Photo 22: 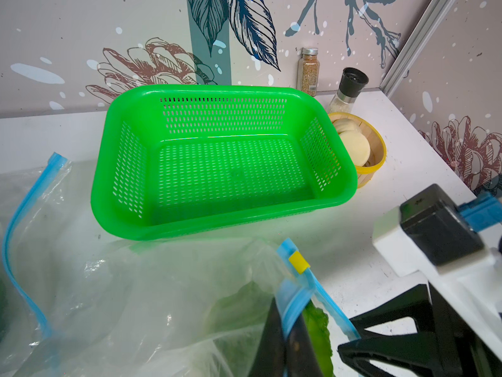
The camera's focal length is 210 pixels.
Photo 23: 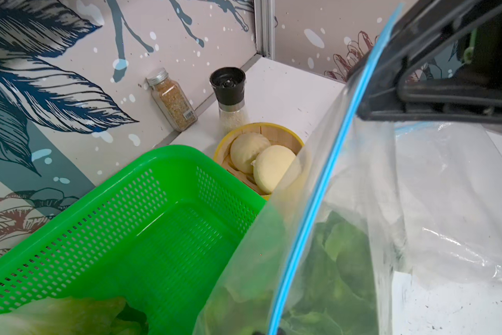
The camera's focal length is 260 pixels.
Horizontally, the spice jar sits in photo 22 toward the right.
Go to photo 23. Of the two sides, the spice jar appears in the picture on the left.
